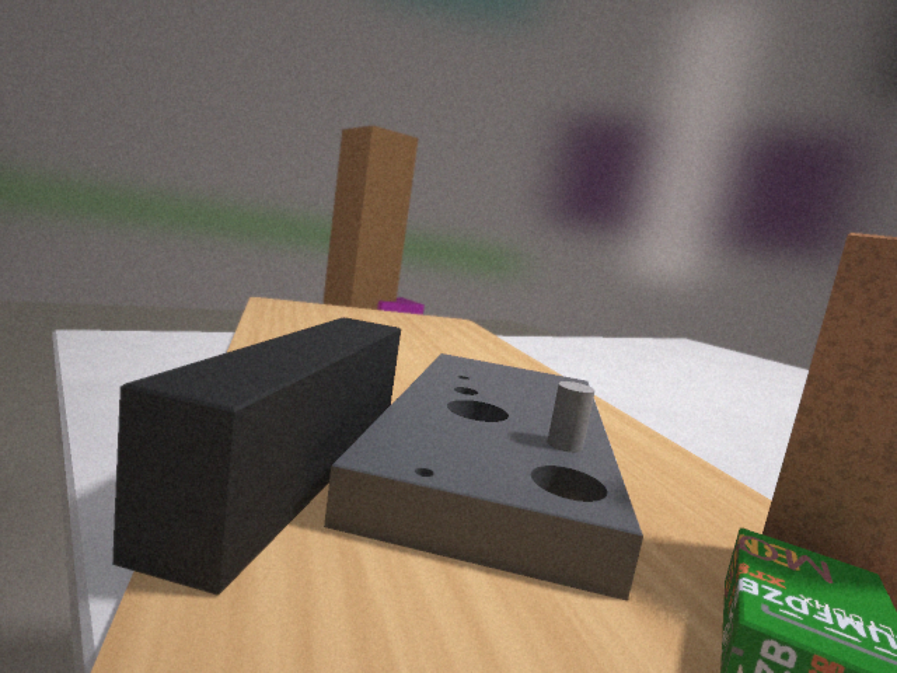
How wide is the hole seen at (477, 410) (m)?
approximately 0.029m
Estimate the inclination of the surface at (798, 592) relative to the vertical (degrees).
approximately 90°
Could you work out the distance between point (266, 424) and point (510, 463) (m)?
approximately 0.089m
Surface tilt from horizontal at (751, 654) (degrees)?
approximately 90°
